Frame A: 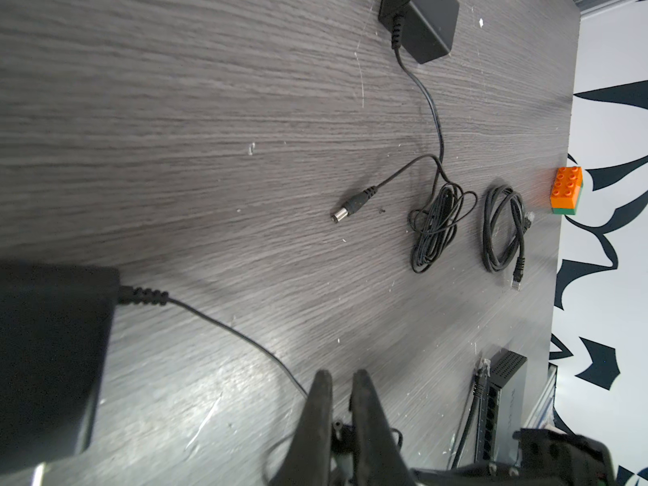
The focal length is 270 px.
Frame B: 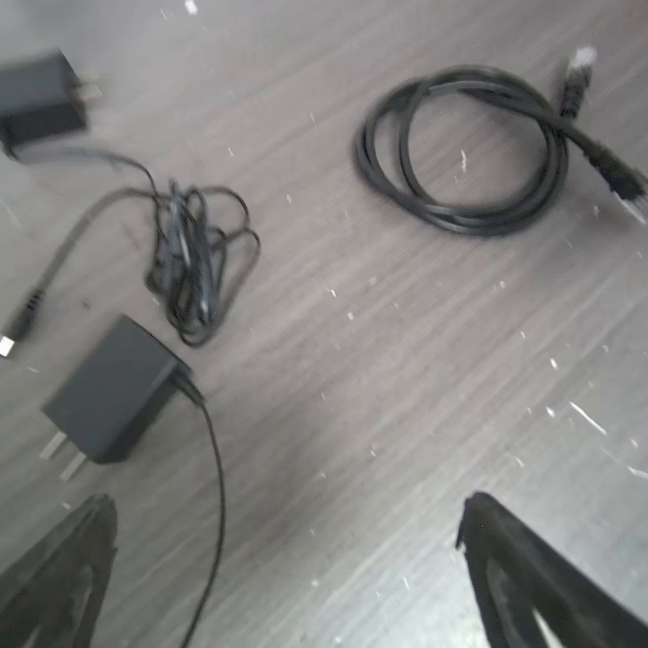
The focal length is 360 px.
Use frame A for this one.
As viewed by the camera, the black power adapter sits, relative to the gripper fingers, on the right.
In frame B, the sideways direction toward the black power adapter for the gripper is left.
